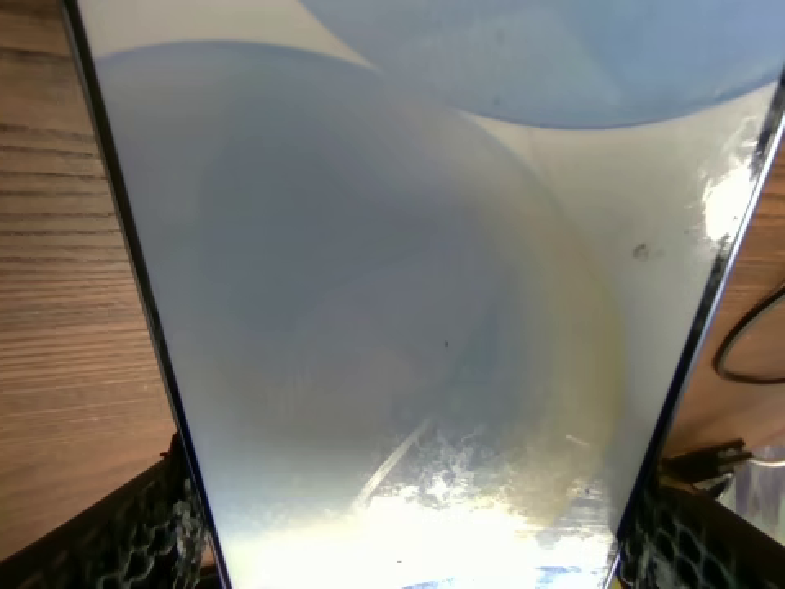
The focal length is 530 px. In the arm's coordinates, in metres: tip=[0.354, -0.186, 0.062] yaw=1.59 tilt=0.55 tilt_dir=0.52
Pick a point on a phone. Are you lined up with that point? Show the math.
Phone: at (439, 182)
Where the gripper would land: (418, 483)
Error right in the picture ≈ 0.008 m
Error up in the picture ≈ 0.052 m
Picture right, in the arm's axes = (cos(yaw), sin(yaw)) = (cos(1.59), sin(1.59)) = (-0.019, 1.000)
Picture up, in the arm's axes = (-sin(yaw), cos(yaw)) = (-1.000, -0.019)
Move = error right × picture right + error up × picture up = 0.008 × (-0.019, 1.000) + 0.052 × (-1.000, -0.019) = (-0.052, 0.007) m
New position = tip + move = (0.354, -0.186) + (-0.052, 0.007) = (0.302, -0.179) m
Distance to move = √((-0.052)² + 0.007²) = 0.052 m
Lined up (within 0.02 m)? 0.052 ≥ 0.02, so no
